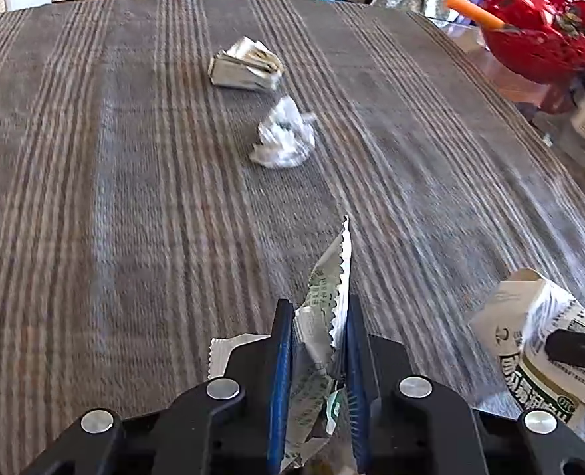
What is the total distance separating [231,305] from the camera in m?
0.23

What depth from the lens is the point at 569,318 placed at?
0.609 ft

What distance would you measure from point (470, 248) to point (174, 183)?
22.3 centimetres

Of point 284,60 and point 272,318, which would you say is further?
point 284,60

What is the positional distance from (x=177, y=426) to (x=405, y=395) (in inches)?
1.66

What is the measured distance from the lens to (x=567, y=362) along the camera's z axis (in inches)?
6.81

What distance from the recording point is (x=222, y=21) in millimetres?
431

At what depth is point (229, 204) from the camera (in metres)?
0.28

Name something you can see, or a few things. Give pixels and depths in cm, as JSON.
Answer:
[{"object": "green sachet", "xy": [319, 331], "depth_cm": 10.7}]

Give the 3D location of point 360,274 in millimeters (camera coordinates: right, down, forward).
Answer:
(44, 24, 261)

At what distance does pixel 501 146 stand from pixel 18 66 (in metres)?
0.52

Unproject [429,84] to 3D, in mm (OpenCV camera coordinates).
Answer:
(156, -176, 428)

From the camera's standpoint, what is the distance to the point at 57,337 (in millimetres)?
199

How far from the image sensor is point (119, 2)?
0.43 metres

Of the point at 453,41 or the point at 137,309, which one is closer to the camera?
the point at 137,309

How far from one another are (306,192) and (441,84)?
0.26 meters

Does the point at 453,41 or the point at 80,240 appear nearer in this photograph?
the point at 80,240

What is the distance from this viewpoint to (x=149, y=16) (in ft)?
1.36
